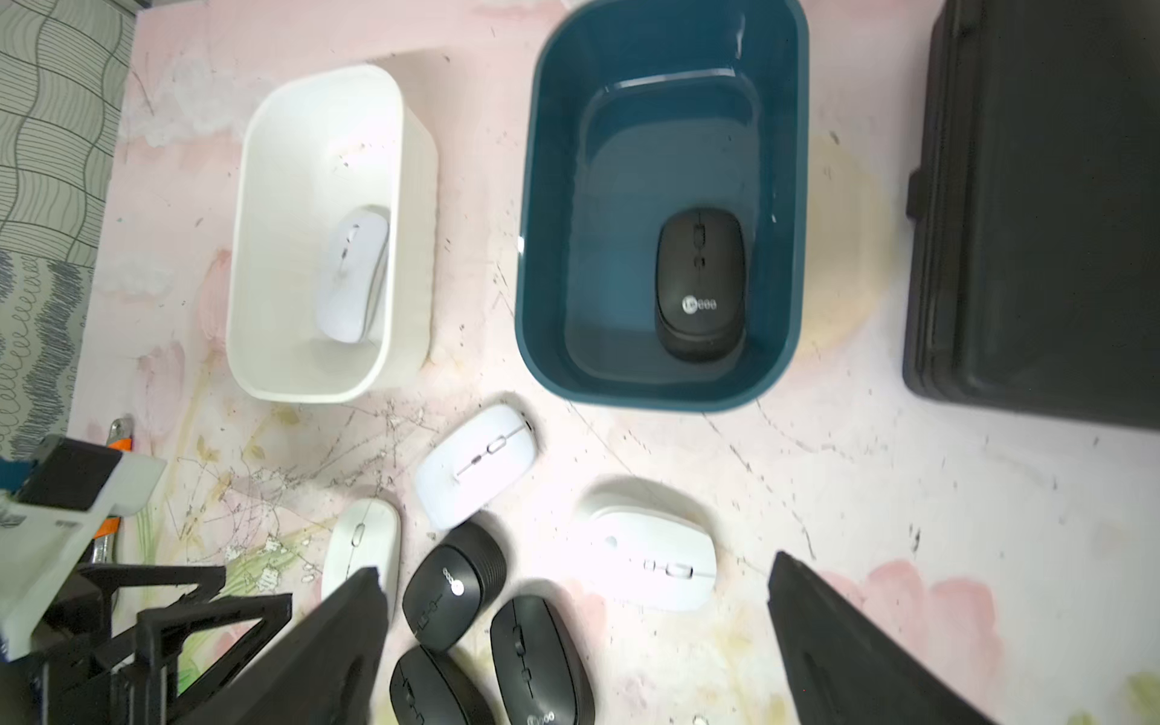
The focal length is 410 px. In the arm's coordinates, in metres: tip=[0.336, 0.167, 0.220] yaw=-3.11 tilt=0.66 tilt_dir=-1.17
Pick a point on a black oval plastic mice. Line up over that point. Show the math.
Black oval plastic mice: at (437, 696)
Spot straight below the gripper: (651, 474)
Gap right in the image ~ -0.158 m
Gap up in the image ~ -0.154 m
Image right, in the arm's axes = (cos(yaw), sin(yaw)) = (cos(-3.11), sin(-3.11)) = (-1.000, -0.032)
Image up, in the arm's axes = (-sin(yaw), cos(yaw)) = (0.032, -1.000)
Move = gap right * image right + gap up * image up = -0.158 * (-1.000, -0.032) + (-0.154) * (0.032, -1.000) = (0.153, 0.159) m
Goal = tip + move = (0.336, 0.167) + (0.153, 0.159) = (0.489, 0.326) m
Distance to move = sqrt(0.153**2 + 0.159**2) = 0.221 m
Lined up before the move (within 0.02 m)? 0.221 >= 0.02, so no
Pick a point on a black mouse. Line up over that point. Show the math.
Black mouse: at (702, 243)
Spot straight below the gripper: (651, 474)
Gap right in the image ~ 0.039 m
Gap up in the image ~ 0.143 m
Image right, in the arm's axes = (cos(yaw), sin(yaw)) = (cos(-3.11), sin(-3.11)) = (-1.000, -0.032)
Image up, in the arm's axes = (-sin(yaw), cos(yaw)) = (0.032, -1.000)
Move = gap right * image right + gap up * image up = 0.039 * (-1.000, -0.032) + 0.143 * (0.032, -1.000) = (-0.034, -0.144) m
Goal = tip + move = (0.336, 0.167) + (-0.034, -0.144) = (0.302, 0.023) m
Distance to move = sqrt((-0.034)**2 + (-0.144)**2) = 0.148 m
Lined up before the move (within 0.02 m)? 0.148 >= 0.02, so no
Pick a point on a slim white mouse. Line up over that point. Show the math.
Slim white mouse: at (352, 265)
Spot straight below the gripper: (651, 474)
Gap right in the image ~ -0.247 m
Gap up in the image ~ 0.155 m
Image right, in the arm's axes = (cos(yaw), sin(yaw)) = (cos(-3.11), sin(-3.11)) = (-1.000, -0.032)
Image up, in the arm's axes = (-sin(yaw), cos(yaw)) = (0.032, -1.000)
Move = gap right * image right + gap up * image up = -0.247 * (-1.000, -0.032) + 0.155 * (0.032, -1.000) = (0.252, -0.147) m
Goal = tip + move = (0.336, 0.167) + (0.252, -0.147) = (0.588, 0.020) m
Distance to move = sqrt(0.252**2 + (-0.147)**2) = 0.292 m
Lined up before the move (within 0.02 m)? 0.292 >= 0.02, so no
